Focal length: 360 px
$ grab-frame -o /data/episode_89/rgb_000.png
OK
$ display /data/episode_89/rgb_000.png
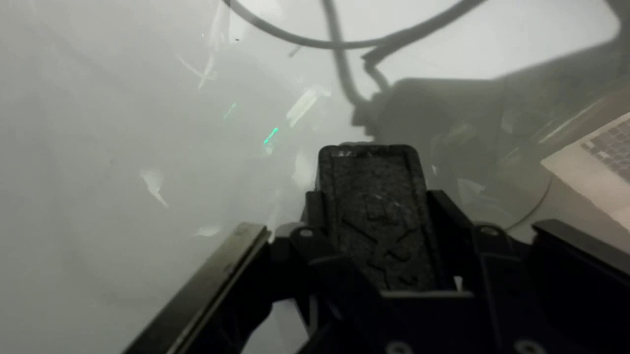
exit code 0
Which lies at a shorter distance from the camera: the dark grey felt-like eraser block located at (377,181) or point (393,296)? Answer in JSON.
{"value": "point (393,296)"}
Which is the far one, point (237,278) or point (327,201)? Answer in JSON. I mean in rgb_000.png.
{"value": "point (327,201)"}
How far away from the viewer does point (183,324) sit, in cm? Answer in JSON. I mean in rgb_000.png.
{"value_cm": 8.3}
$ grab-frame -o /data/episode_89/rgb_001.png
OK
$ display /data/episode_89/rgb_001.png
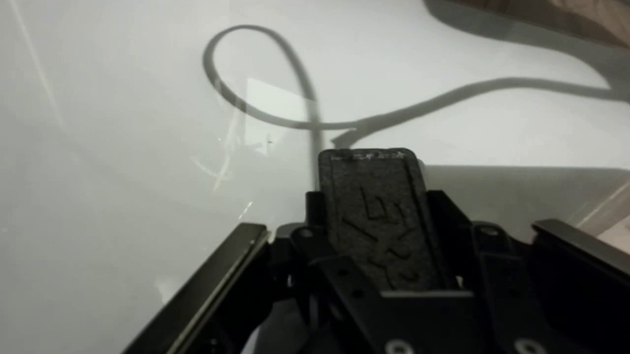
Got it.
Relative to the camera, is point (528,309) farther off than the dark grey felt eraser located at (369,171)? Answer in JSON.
{"value": false}
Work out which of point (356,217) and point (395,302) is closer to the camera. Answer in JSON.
{"value": "point (395,302)"}
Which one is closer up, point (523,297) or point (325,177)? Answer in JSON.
{"value": "point (523,297)"}
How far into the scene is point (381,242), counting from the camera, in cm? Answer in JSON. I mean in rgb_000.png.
{"value_cm": 14.6}
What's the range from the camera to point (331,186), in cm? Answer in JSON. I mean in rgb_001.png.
{"value_cm": 16.0}
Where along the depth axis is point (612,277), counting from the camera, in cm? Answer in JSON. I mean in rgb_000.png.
{"value_cm": 10.2}
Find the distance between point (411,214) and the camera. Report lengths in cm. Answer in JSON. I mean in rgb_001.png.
{"value_cm": 15.1}
